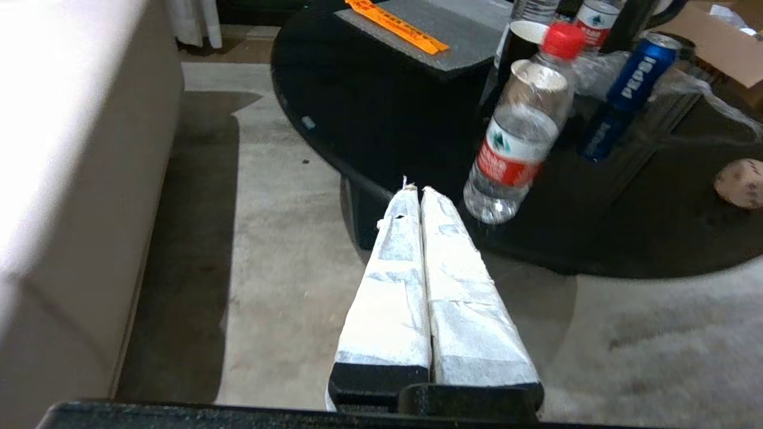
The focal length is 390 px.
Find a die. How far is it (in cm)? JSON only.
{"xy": [741, 182], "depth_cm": 51.4}
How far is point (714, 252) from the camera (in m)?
0.467
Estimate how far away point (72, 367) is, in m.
0.435
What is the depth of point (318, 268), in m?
0.893
